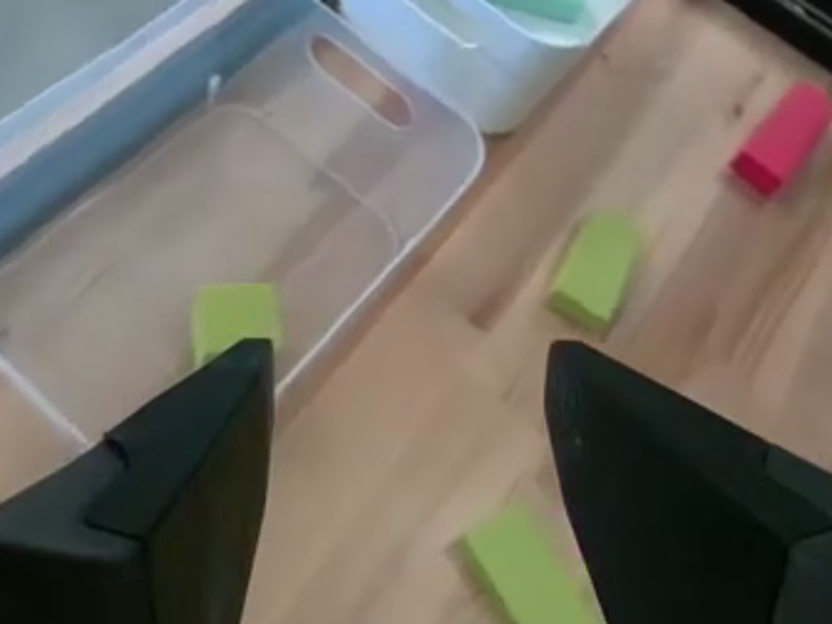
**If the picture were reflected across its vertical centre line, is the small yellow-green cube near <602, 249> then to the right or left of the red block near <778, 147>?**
right

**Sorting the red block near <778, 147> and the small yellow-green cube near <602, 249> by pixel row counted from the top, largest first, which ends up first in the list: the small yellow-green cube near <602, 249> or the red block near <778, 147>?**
the small yellow-green cube

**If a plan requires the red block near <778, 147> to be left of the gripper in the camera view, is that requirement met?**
no

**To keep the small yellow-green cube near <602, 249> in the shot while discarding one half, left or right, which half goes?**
left

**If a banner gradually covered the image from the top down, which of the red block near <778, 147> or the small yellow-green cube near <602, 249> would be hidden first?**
the red block

